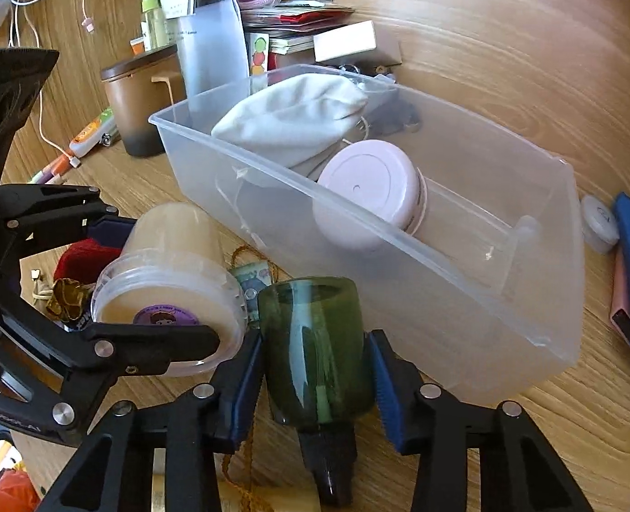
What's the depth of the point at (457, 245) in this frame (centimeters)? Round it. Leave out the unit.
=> 18
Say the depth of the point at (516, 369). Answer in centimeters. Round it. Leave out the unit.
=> 7
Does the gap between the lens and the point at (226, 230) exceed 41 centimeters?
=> nope
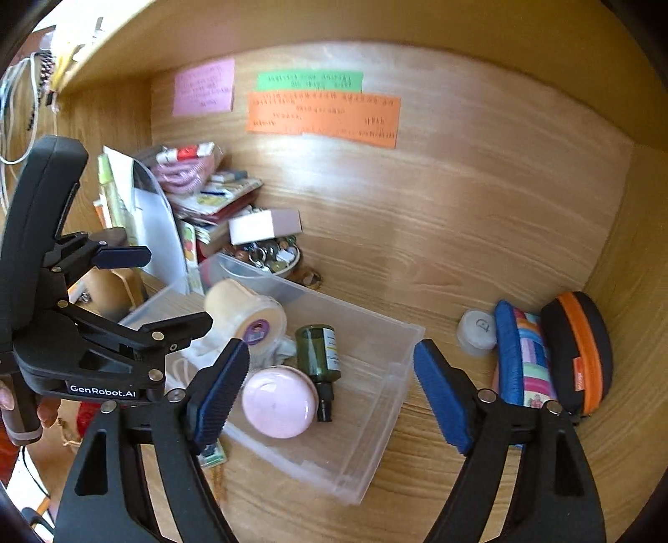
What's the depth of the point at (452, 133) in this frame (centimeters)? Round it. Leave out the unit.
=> 23
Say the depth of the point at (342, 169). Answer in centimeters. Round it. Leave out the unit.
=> 31
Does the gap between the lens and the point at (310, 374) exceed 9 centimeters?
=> yep
